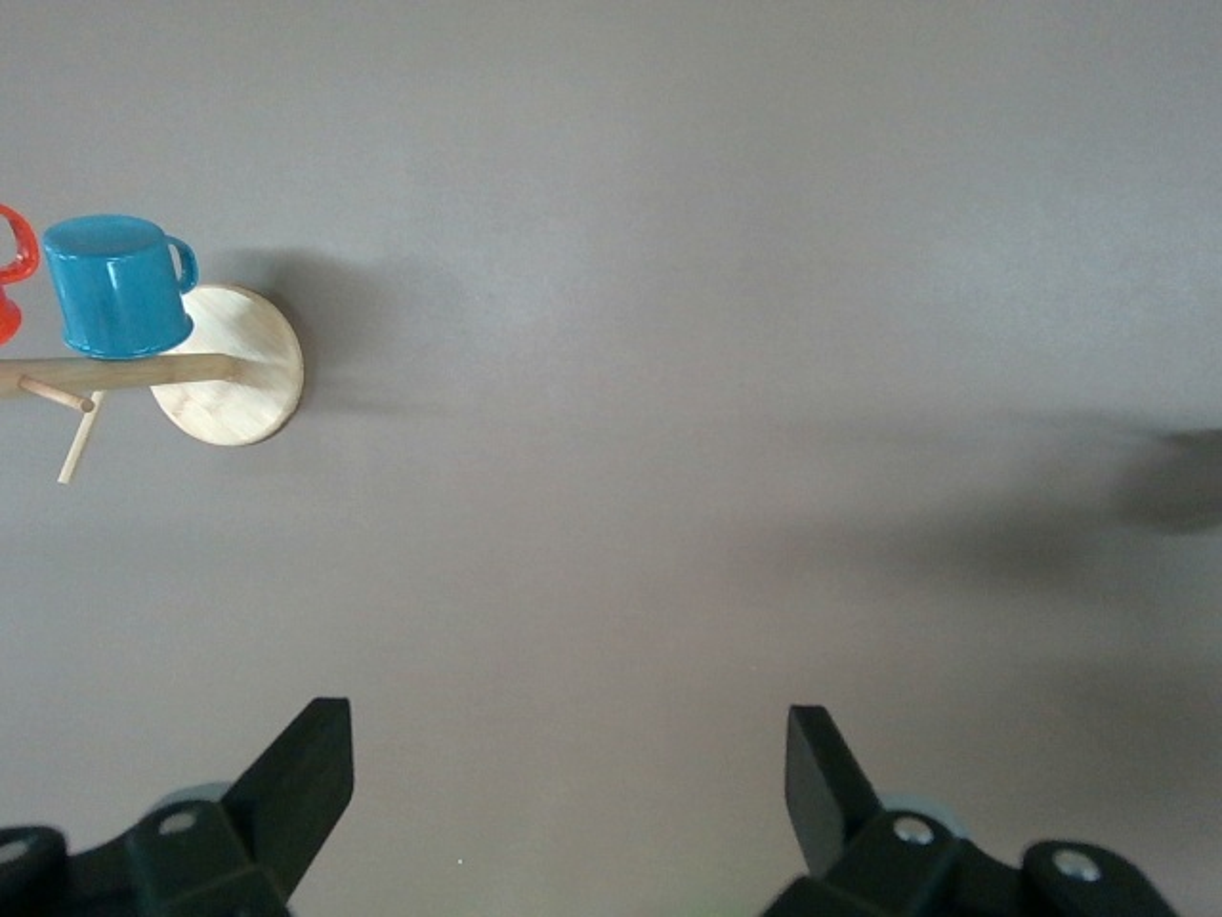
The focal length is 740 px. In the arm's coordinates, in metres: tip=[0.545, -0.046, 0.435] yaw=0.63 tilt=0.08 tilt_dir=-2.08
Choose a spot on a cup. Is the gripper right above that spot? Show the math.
Cup: pixel (121, 287)
Where the gripper would land: (645, 477)
Offset right in the picture ≈ -0.313 m
Offset up in the picture ≈ 0.140 m
Picture right, in the arm's axes = (cos(yaw), sin(yaw)) = (cos(0.63), sin(0.63)) = (0.808, 0.589)
Picture up, in the arm's axes = (-sin(yaw), cos(yaw)) = (-0.589, 0.808)
Move = offset right × picture right + offset up × picture up = -0.313 × (0.808, 0.589) + 0.140 × (-0.589, 0.808) = (-0.335, -0.071) m
New position = tip + move = (0.545, -0.046) + (-0.335, -0.071) = (0.210, -0.117) m
Distance to move = √((-0.335)² + (-0.071)²) = 0.342 m
Lined up (within 0.02 m)? 0.342 ≥ 0.02, so no
